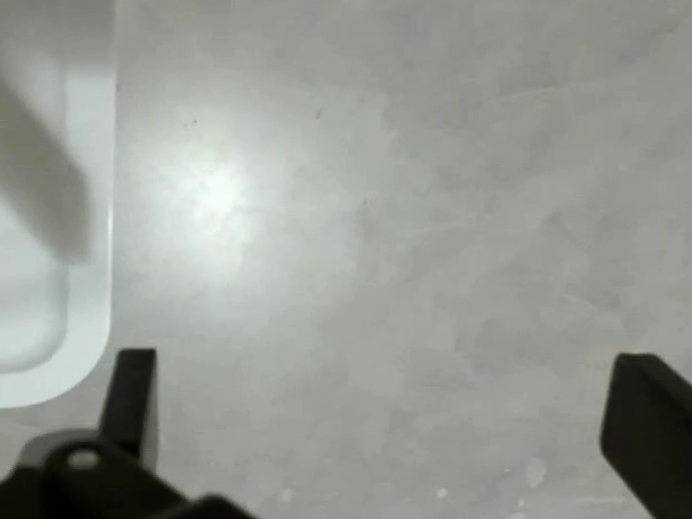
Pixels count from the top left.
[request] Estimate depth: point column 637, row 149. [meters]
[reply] 0.417m
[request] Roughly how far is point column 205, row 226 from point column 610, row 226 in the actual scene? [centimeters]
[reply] 20.3cm
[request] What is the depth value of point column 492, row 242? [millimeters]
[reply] 417mm
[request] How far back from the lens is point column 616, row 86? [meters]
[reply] 0.398m
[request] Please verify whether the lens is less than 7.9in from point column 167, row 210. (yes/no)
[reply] no
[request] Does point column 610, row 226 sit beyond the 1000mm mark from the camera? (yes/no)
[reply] no
